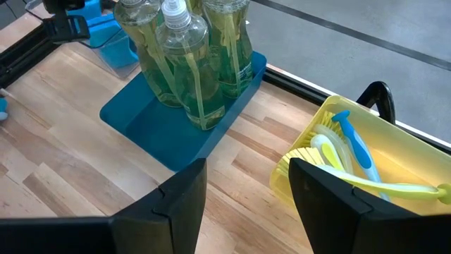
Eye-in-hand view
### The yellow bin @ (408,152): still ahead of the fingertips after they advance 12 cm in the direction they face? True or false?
True.

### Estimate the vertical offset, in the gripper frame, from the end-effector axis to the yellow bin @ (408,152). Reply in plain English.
The gripper's vertical error to the yellow bin @ (408,152), expressed in its own frame, is 10.4 cm down.

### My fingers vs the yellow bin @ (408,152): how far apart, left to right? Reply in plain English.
Relative to the jaws, the side-to-side position of the yellow bin @ (408,152) is 26.4 cm right.

